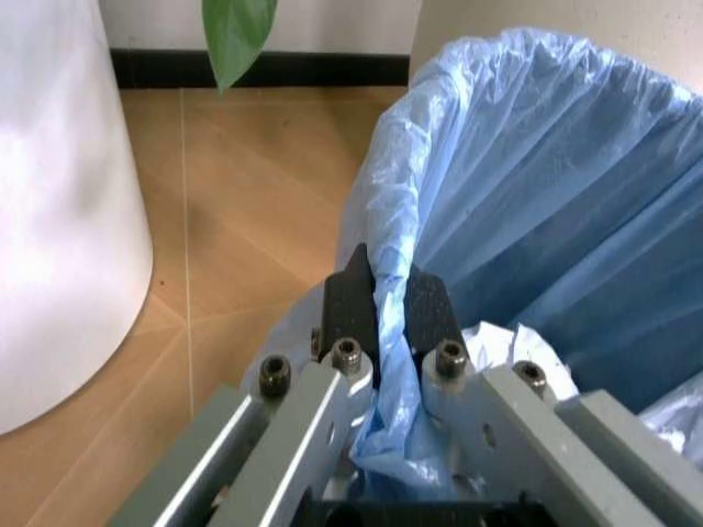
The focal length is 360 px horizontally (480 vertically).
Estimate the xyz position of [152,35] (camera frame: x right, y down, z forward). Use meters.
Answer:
(-0.384, -0.335, 0.685)

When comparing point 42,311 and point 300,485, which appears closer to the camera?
point 300,485

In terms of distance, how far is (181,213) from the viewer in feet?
1.945

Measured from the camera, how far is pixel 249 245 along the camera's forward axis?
1.932ft

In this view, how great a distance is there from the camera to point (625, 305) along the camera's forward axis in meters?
0.212

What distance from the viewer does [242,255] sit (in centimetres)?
57.6

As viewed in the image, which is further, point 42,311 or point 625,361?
point 42,311

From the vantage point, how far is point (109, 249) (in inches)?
15.51

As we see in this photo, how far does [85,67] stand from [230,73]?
0.174 m

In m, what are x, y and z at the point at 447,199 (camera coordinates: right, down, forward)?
(0.050, -0.025, 0.182)

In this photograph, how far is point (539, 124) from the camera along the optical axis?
0.170 metres

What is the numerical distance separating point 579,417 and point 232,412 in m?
0.074

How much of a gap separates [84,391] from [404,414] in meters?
0.494

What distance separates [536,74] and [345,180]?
1.843ft

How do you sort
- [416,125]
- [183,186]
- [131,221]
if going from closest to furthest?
[416,125] < [131,221] < [183,186]

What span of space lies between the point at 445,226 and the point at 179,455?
159mm

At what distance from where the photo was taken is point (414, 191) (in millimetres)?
117

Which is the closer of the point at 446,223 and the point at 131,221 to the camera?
the point at 446,223

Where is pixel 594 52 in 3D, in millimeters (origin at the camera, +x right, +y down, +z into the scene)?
(109, -71, 157)

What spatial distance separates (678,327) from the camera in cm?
19.7

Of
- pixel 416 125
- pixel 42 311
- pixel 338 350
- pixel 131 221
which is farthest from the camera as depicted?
pixel 131 221

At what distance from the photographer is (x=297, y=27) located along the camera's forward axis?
0.760 m

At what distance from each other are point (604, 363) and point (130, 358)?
513 millimetres
